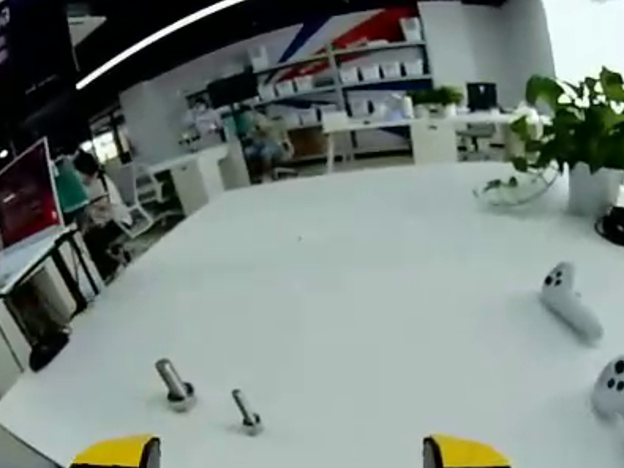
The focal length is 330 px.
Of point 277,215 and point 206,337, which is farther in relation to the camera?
point 277,215

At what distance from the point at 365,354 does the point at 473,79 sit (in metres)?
5.486

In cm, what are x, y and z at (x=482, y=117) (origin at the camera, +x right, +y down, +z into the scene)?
(166.7, -119.3, 284.6)

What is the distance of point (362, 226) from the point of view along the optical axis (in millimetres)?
731

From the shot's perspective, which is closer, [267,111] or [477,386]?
[477,386]

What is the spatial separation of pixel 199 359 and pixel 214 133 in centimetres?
497.8

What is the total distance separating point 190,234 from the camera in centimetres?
94.2

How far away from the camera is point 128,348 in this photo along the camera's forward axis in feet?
1.535

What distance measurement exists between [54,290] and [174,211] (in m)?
2.317

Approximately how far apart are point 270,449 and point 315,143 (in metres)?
5.234

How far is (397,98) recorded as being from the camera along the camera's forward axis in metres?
3.215

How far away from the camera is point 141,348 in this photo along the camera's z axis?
46.1cm

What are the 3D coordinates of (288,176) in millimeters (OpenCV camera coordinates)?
(-336, -861, 4915)

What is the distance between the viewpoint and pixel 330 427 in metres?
0.284

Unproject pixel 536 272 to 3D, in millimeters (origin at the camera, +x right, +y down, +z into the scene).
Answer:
(363, 44, 451)

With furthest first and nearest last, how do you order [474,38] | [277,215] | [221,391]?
[474,38] → [277,215] → [221,391]

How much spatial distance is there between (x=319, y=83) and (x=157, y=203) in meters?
3.180

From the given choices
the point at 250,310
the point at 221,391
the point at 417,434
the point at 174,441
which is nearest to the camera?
the point at 417,434

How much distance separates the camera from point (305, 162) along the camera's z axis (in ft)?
17.132

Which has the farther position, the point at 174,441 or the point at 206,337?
the point at 206,337

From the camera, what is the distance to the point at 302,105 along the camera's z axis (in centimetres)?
528.4

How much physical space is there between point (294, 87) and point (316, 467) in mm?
5672

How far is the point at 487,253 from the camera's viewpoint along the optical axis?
0.531m
